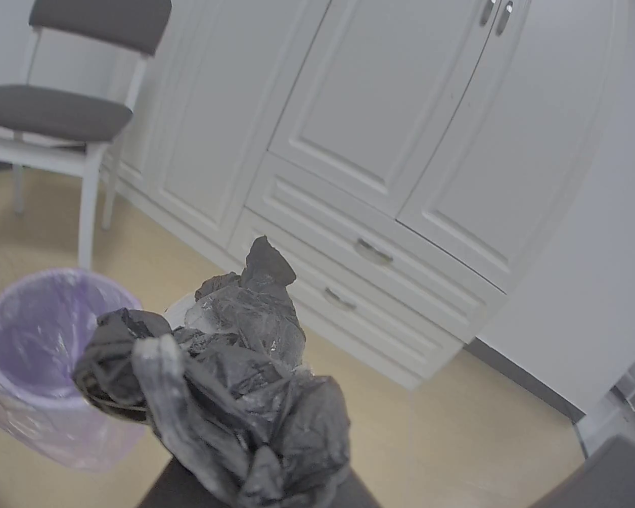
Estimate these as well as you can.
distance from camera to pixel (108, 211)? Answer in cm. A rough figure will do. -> 68 centimeters.
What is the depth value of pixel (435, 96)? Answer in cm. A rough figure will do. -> 57 centimeters.
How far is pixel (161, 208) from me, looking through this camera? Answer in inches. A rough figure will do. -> 34 inches.
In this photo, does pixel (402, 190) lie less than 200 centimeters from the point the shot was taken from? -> Yes.
